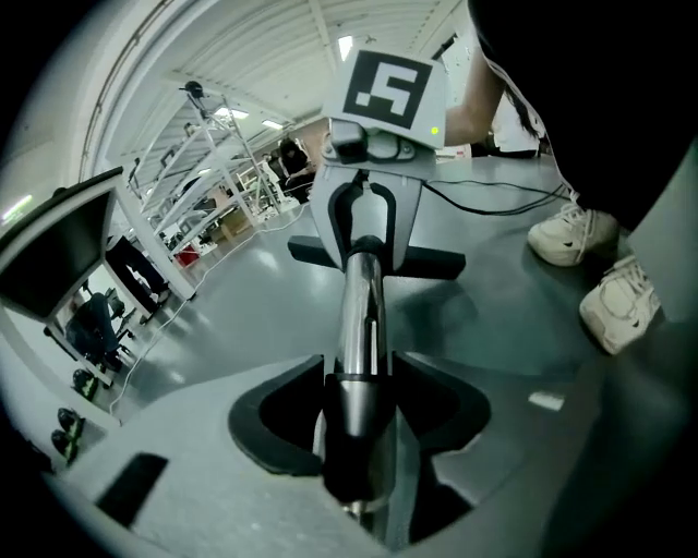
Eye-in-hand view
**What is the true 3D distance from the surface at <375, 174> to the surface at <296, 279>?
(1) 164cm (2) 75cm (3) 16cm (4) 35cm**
4

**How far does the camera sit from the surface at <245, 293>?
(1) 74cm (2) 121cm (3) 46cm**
3

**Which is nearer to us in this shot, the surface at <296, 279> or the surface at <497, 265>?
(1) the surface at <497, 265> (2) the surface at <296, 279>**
1

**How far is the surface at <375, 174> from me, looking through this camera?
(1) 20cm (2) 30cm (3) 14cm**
3

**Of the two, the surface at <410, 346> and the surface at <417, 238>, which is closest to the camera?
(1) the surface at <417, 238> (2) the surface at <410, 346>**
2

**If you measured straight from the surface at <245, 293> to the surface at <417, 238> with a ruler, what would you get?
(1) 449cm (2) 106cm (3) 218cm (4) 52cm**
4

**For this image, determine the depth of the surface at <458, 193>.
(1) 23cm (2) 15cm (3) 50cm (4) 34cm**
3

